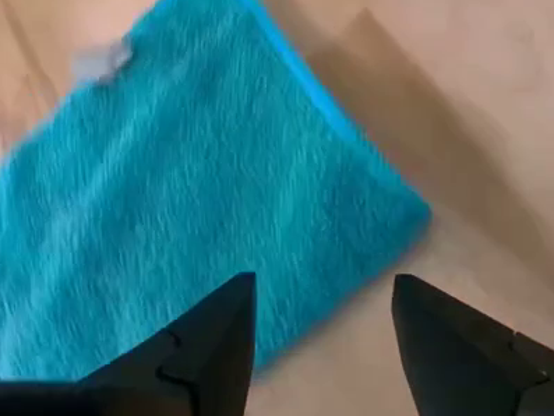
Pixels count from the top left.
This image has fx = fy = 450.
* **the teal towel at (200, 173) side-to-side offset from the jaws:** left 5 cm
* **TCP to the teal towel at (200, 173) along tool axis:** 8 cm
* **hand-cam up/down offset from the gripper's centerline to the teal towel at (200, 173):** up 1 cm
